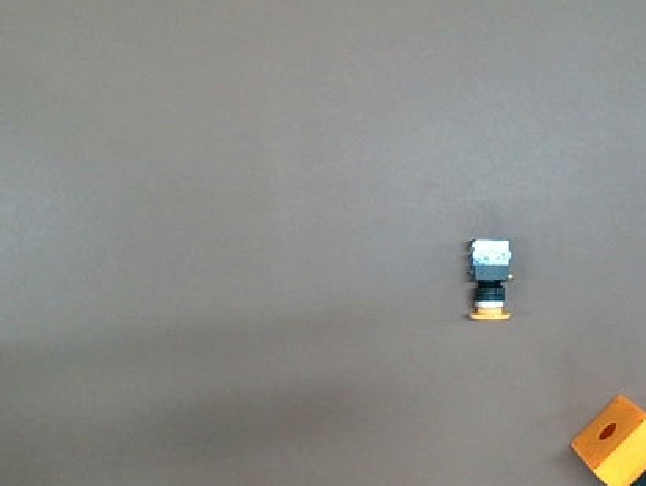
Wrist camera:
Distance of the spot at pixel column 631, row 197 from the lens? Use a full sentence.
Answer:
From the lens, the spot at pixel column 631, row 197 is about 56.5 centimeters away.
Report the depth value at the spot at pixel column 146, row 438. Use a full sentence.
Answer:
The spot at pixel column 146, row 438 has a depth from the camera of 63.2 centimeters.
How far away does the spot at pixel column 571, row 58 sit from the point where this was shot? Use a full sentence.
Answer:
The estimated depth of the spot at pixel column 571, row 58 from the camera is 56.9 centimeters.
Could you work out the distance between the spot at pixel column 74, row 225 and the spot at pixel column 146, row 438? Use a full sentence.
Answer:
As the crow flies, the spot at pixel column 74, row 225 to the spot at pixel column 146, row 438 is 22.7 centimeters.
